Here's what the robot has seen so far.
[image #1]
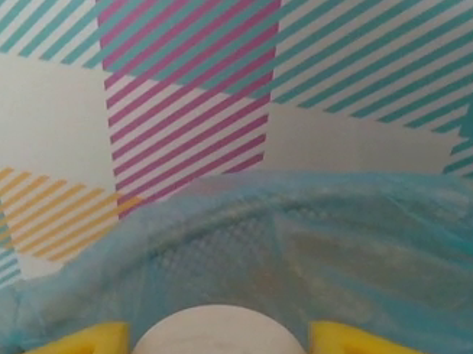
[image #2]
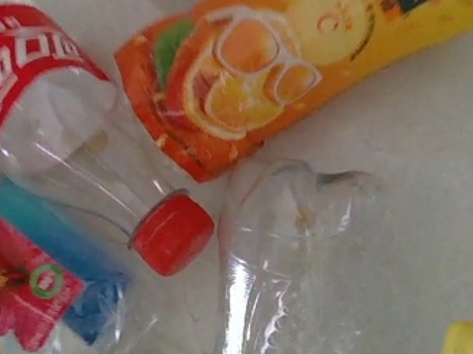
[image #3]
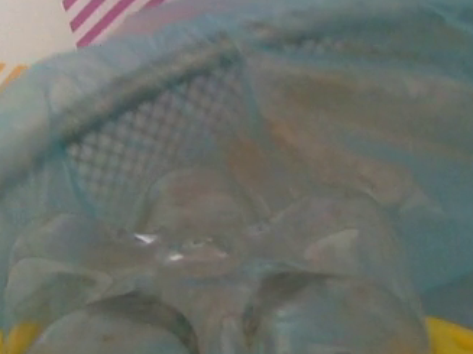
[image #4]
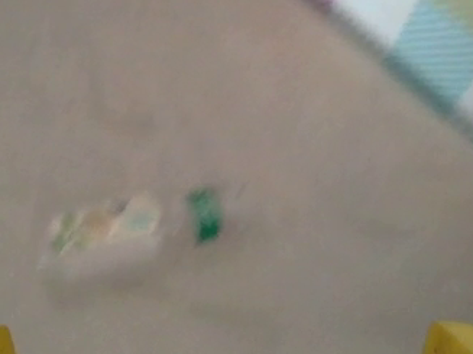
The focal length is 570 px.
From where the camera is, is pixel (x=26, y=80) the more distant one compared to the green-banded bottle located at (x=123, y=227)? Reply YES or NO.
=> YES.
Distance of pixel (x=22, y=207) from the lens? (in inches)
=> Pixel (x=22, y=207) sits about 18.2 in away.
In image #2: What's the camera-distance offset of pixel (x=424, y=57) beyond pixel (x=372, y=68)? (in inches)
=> Around 1.3 in deeper.
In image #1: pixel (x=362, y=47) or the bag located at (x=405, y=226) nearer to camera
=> The bag located at (x=405, y=226) is nearer the lens.
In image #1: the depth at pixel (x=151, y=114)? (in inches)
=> 11.7 in.
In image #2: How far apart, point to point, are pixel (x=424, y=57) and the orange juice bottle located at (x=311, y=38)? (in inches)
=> Around 2.7 in.
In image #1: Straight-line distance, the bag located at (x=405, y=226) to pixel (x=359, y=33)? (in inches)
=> Best guess: 3.7 in.
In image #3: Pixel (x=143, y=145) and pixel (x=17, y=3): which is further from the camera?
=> Pixel (x=17, y=3), by depth.
